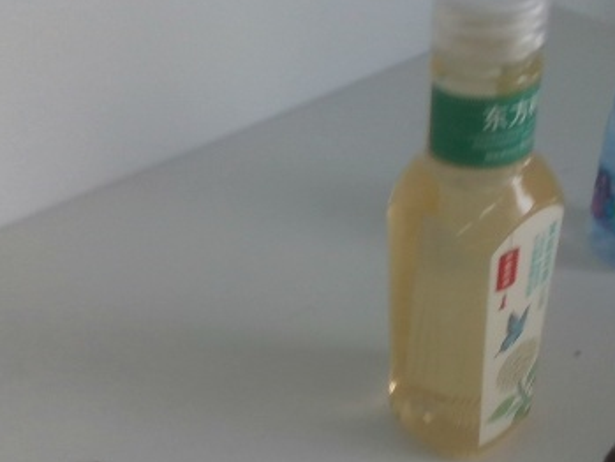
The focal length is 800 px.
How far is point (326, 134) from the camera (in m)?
0.635
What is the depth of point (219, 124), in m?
0.633
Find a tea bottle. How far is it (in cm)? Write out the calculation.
Pixel: (469, 293)
Endpoints: (388, 223), (561, 223)
Span in the image = 561 - 388 = 173 px
Physical span: about 6.9 cm
Depth = focal length * physical span / span in the image = 800 * 6.9 / 173 = 31.9 cm
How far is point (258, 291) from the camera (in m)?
0.488
